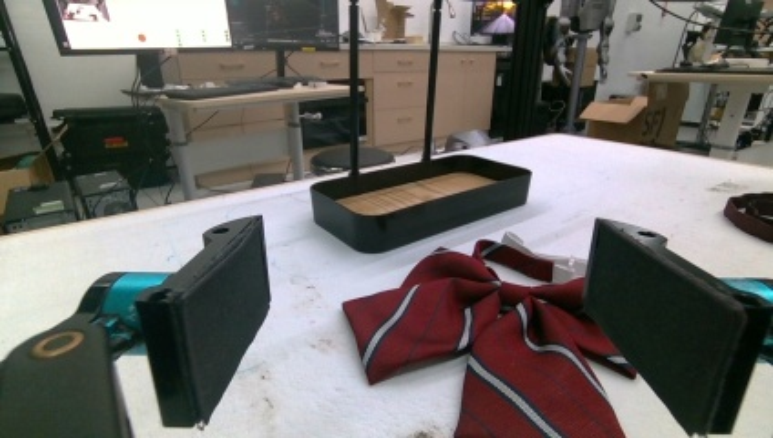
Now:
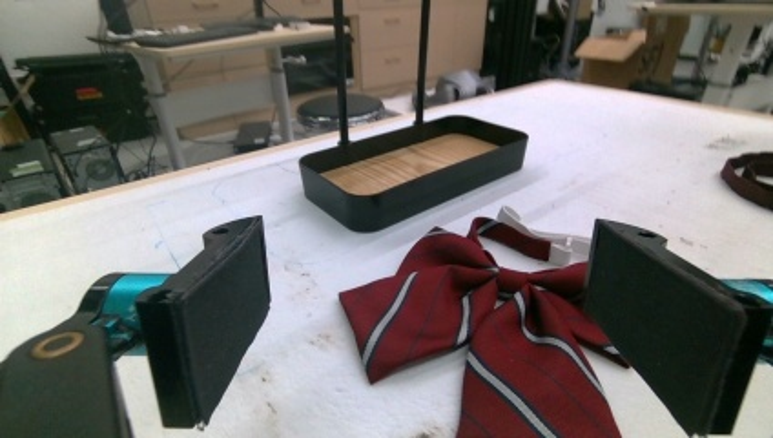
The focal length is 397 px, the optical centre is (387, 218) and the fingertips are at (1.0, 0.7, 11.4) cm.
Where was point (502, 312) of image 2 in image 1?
[504, 321]
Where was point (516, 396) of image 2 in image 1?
[518, 396]
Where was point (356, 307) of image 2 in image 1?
[359, 315]
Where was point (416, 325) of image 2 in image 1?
[417, 331]
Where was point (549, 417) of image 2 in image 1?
[551, 416]
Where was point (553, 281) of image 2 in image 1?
[555, 295]
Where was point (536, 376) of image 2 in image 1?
[539, 379]
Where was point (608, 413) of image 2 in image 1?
[611, 414]
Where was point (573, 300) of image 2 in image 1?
[576, 313]
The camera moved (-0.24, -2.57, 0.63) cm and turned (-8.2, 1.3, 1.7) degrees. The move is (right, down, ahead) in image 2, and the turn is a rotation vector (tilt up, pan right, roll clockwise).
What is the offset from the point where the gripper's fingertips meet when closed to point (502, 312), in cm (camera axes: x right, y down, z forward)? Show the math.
In image 1: (504, 321)
Lens distortion: small
Corrected for the turn = (504, 321) rotated by (8.2, -1.3, -1.7) degrees = (494, 258)
Disparity in y = 258 - 312 = -54 px
Pixels from centre = 258 - 218 = 40 px
Depth = (focal length * move down - pixels from centre * move ahead) / disparity = (397 * (-2.57) - 40 * 0.63) / (-54) = (-1020.29 - 25.2) / (-54) = -1045.49 / (-54) = 19.4 cm
Right of the camera = (x - centre x) * depth / focal length = (502 - 387) * 19.4 / 397 = 5.6 cm
Down from the camera = (y - centre y) * depth / focal length = (312 - 218) * 19.4 / 397 = 4.6 cm
Offset = (right, down, depth) - fingertips = (5.6, 4.6, 19.4) - (1.0, 0.7, 11.4) = (4.6, 3.9, 8.0) cm
Would the fingertips close on that exact spot? no
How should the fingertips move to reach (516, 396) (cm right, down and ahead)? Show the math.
In image 1: (518, 396)
Lens distortion: small
Corrected for the turn = (518, 396) rotated by (8.2, -1.3, -1.7) degrees = (506, 327)
Disparity in y = 327 - 396 = -69 px
Pixels from centre = 327 - 218 = 109 px
Depth = (focal length * move down - pixels from centre * move ahead) / disparity = (397 * (-2.57) - 109 * 0.63) / (-69) = (-1020.29 - 68.67) / (-69) = -1088.96 / (-69) = 15.8 cm
Right of the camera = (x - centre x) * depth / focal length = (516 - 387) * 15.8 / 397 = 5.1 cm
Down from the camera = (y - centre y) * depth / focal length = (396 - 218) * 15.8 / 397 = 7.1 cm
Offset = (right, down, depth) - fingertips = (5.1, 7.1, 15.8) - (1.0, 0.7, 11.4) = (4.1, 6.4, 4.4) cm
Would the fingertips close on that exact spot? no
